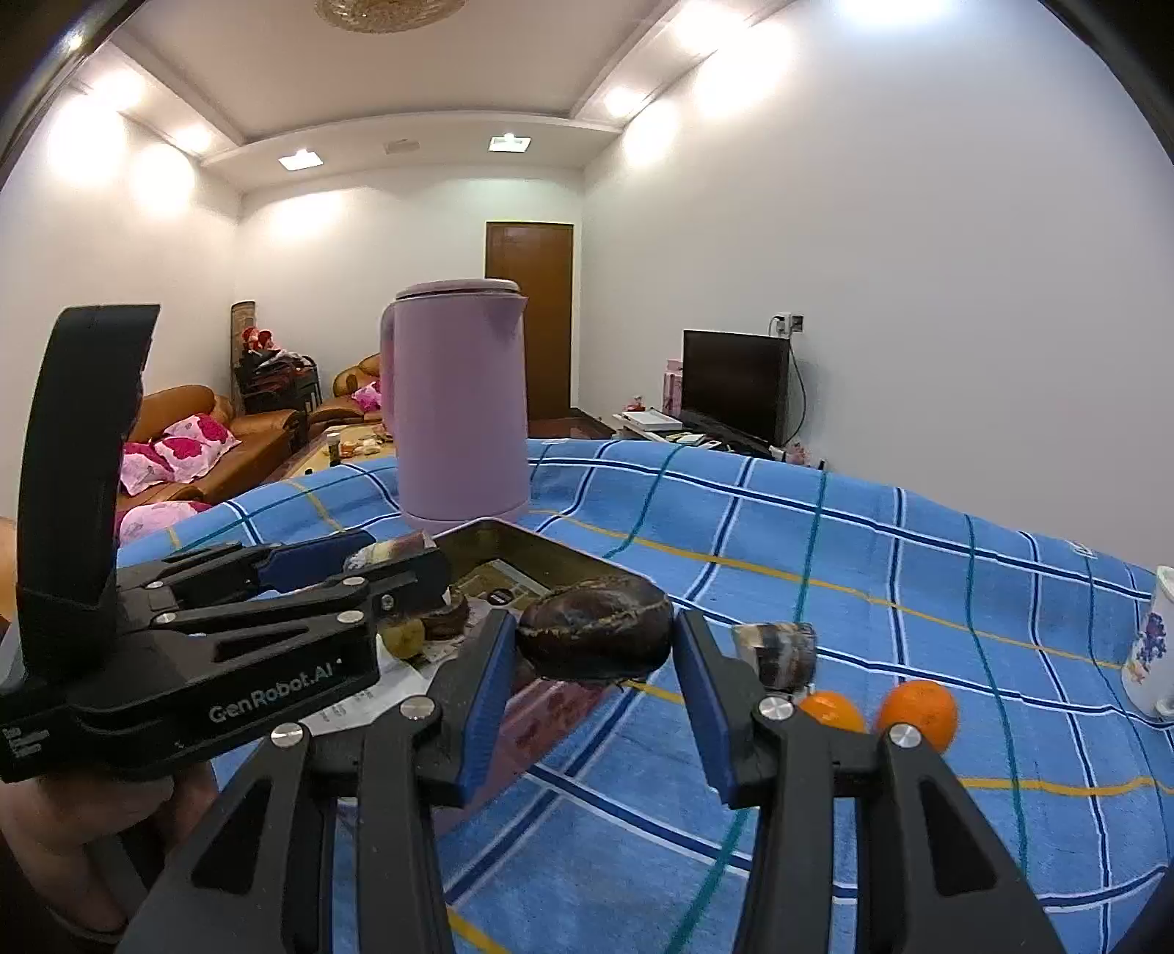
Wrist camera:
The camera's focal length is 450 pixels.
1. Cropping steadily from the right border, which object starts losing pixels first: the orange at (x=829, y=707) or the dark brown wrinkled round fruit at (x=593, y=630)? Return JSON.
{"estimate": "the orange"}
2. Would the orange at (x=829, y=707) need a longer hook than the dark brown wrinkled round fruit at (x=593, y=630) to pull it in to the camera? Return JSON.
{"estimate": "yes"}
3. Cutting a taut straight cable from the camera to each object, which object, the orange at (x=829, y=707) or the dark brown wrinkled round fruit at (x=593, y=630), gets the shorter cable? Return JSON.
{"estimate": "the dark brown wrinkled round fruit"}
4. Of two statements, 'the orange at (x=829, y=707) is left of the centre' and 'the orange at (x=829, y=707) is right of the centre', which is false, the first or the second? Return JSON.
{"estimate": "the first"}
